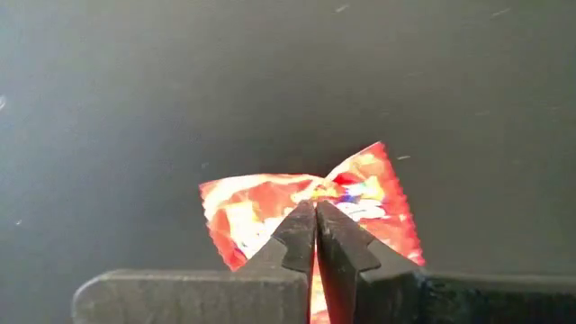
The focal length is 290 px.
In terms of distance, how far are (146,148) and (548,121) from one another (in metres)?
0.170

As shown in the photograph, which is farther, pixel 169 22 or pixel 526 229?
pixel 526 229

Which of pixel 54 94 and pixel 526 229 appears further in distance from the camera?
pixel 526 229

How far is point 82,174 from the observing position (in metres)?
0.115

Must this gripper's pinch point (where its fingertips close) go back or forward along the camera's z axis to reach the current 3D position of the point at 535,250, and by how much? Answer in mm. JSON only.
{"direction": "forward", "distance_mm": 26}

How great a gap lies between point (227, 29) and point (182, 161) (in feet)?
0.177

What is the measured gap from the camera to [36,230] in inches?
4.60

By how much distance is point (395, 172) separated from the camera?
12.4 centimetres

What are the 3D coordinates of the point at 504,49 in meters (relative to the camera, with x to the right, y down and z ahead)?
(0.088, -0.047, 0.118)

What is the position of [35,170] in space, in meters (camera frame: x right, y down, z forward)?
(-0.100, 0.002, 0.113)

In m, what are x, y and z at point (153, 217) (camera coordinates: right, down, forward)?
(-0.056, 0.022, 0.119)

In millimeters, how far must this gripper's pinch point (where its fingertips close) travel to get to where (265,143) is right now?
35

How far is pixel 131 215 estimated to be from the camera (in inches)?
4.67

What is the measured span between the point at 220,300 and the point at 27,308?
142 millimetres

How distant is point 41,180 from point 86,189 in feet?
0.056

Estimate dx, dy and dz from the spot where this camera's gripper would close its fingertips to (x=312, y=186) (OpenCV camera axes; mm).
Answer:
(-1, -10, 7)

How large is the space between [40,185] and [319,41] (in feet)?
0.406

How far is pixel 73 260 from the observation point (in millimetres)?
120

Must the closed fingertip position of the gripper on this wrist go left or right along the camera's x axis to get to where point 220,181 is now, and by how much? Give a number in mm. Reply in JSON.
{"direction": "left", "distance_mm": 38}

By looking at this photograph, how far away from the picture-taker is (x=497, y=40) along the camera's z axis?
117mm

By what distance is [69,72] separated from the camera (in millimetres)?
108

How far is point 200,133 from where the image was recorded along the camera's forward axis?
0.115 m

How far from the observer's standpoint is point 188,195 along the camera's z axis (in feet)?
0.391

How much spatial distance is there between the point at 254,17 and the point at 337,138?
5.7 cm
